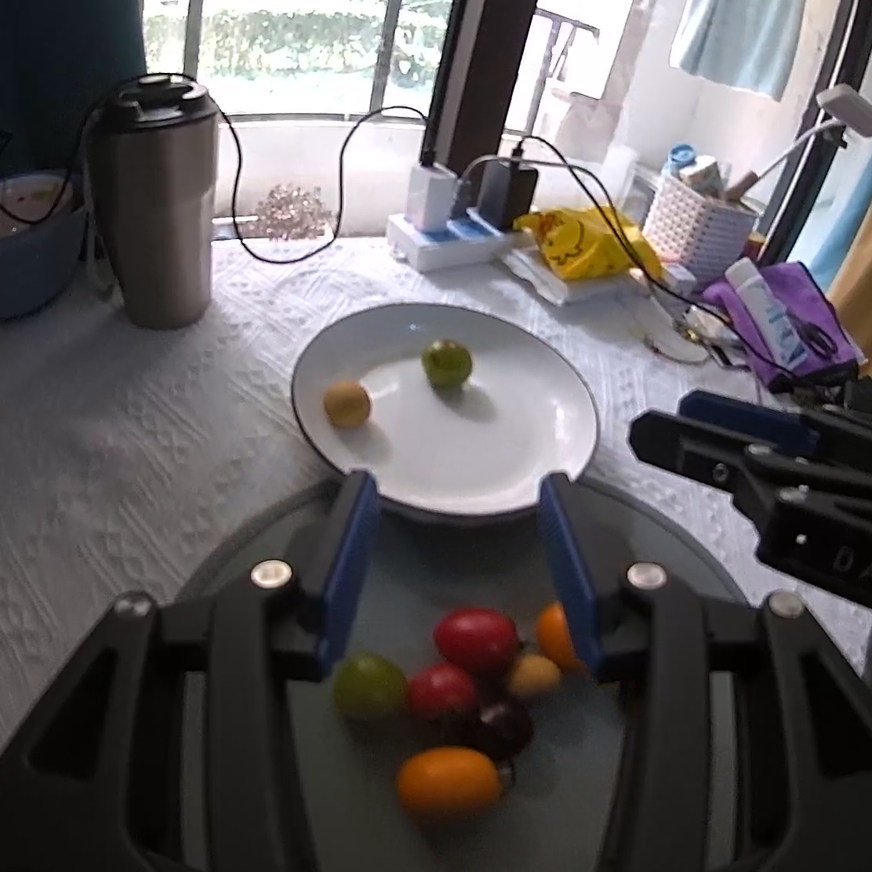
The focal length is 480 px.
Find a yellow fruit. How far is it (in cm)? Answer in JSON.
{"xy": [346, 403], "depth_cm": 25.4}
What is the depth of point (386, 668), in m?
0.154
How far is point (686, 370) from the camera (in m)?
0.388
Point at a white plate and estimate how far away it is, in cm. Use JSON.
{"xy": [521, 441], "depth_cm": 28.3}
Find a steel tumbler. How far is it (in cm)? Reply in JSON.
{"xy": [161, 205], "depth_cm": 24.4}
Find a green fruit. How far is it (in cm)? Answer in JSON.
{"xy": [447, 362], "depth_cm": 29.2}
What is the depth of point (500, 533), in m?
0.238
